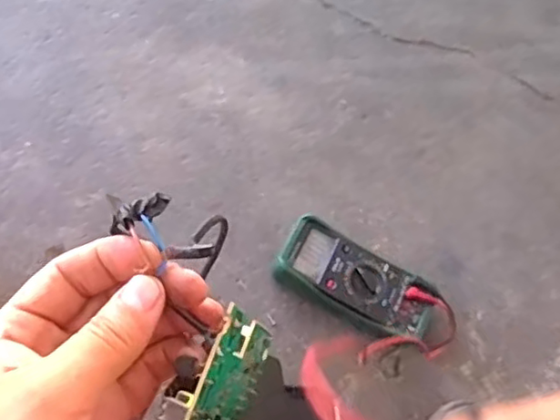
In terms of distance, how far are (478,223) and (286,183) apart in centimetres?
27.1

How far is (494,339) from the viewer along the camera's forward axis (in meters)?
0.870

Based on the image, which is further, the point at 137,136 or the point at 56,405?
the point at 137,136

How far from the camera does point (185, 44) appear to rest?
99.1cm

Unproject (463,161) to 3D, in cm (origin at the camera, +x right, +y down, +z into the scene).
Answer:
(27.4, -7.5, 101.0)

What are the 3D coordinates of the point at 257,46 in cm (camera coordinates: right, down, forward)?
(-3.9, -27.6, 104.7)

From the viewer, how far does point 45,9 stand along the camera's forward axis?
978mm

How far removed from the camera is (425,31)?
1092 millimetres

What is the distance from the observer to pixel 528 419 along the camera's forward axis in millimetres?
254

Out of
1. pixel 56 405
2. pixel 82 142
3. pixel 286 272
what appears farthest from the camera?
pixel 82 142

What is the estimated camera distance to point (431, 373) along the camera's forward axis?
827mm

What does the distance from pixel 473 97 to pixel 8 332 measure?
0.963 meters

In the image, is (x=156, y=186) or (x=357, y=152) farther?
(x=357, y=152)

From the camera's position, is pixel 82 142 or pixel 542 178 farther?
pixel 542 178

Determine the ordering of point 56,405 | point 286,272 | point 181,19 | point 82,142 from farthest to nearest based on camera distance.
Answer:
point 181,19
point 82,142
point 286,272
point 56,405

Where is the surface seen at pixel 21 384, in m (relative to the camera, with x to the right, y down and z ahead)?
(-0.084, 0.057, 0.197)

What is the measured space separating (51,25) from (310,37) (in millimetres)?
425

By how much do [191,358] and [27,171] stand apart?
0.668m

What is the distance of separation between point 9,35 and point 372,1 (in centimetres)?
61.7

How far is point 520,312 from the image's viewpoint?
887 millimetres

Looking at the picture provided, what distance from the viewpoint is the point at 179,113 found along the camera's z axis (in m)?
0.952

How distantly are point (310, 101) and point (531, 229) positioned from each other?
0.360 metres

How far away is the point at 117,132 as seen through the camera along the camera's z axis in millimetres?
921
